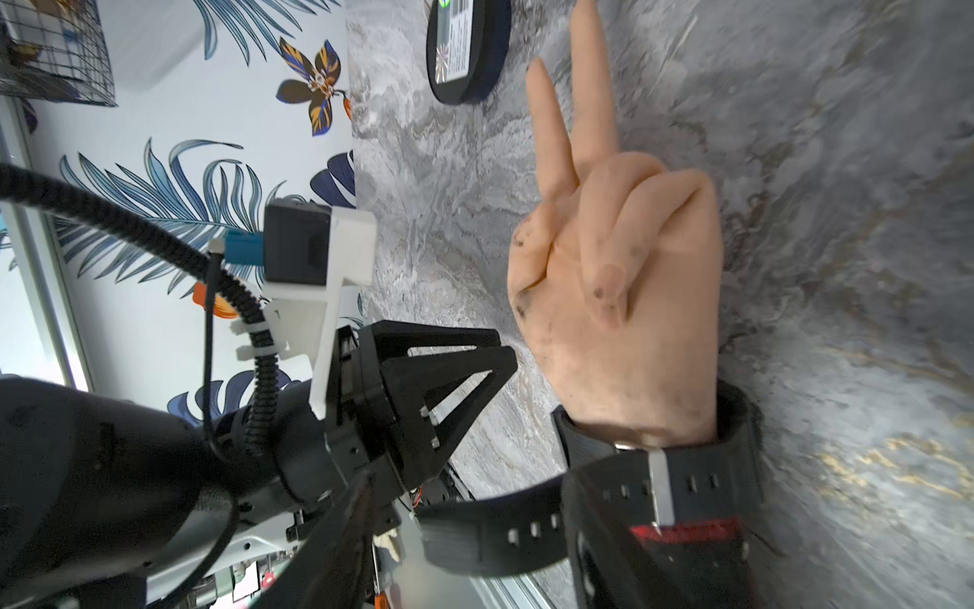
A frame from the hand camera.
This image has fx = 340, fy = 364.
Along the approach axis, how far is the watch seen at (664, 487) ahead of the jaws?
Roughly 0.011 metres.
